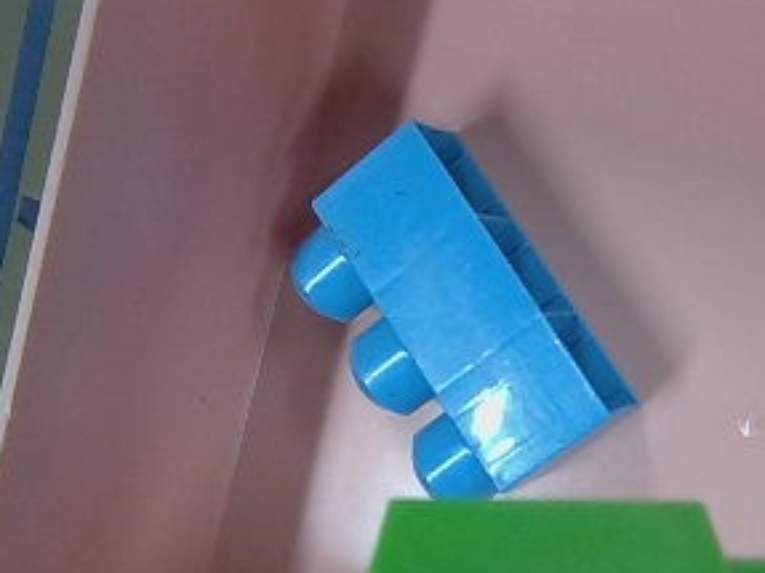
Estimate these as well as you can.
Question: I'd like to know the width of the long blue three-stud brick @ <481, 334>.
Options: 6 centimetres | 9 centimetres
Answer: 6 centimetres

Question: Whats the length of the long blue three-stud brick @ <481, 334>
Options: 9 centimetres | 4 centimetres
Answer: 9 centimetres

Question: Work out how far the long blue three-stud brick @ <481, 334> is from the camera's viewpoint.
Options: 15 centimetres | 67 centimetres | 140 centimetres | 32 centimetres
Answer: 32 centimetres

